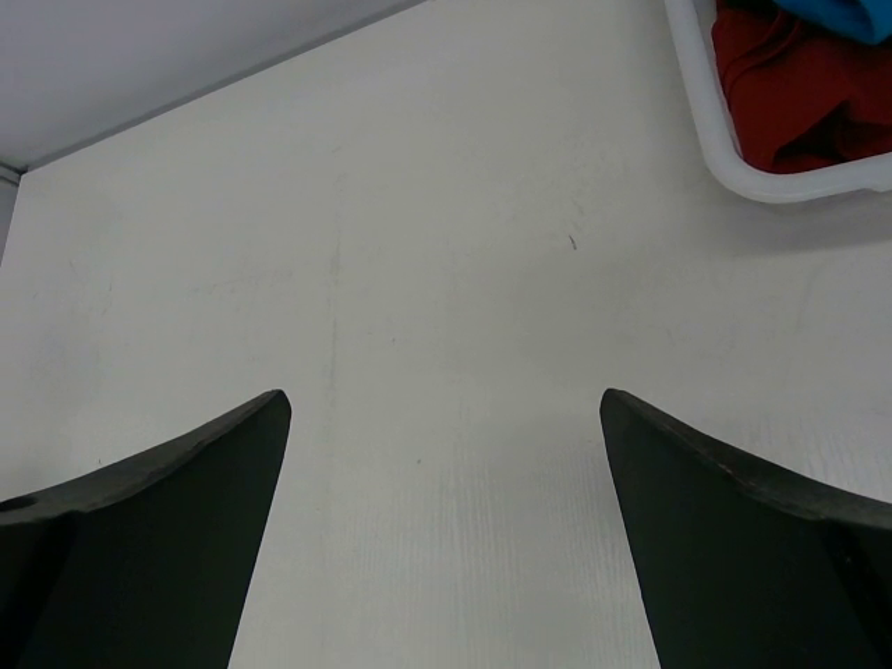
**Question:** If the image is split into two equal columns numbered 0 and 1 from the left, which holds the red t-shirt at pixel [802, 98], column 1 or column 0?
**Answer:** column 1

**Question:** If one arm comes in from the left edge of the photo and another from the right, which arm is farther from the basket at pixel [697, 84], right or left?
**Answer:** left

